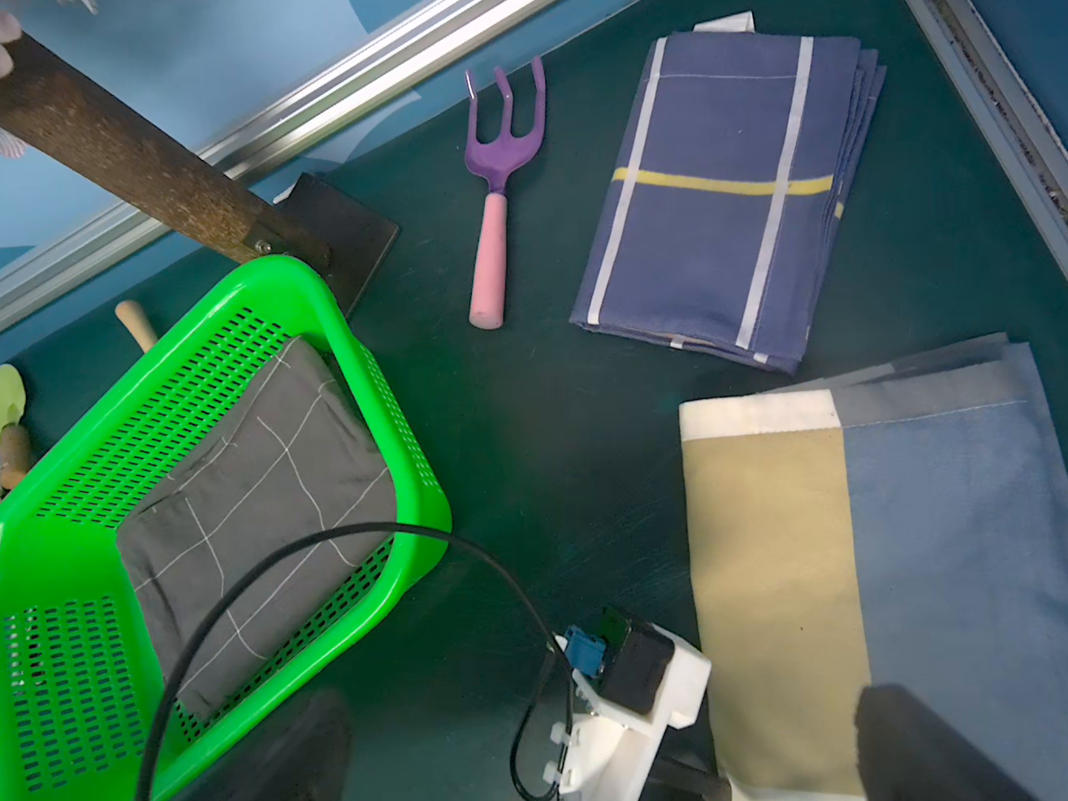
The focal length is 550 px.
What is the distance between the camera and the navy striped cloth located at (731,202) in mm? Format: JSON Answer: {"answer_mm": 380}
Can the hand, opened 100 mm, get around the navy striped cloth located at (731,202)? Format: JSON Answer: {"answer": false}
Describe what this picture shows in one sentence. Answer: A dark green surface holds folded cloths, a purple hand fork with a pink handle, and a bright green basket with a grey cloth inside, with part of a robot gripper in view.
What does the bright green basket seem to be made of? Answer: Moulded plastic
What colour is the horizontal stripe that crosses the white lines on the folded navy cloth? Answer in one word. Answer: Yellow
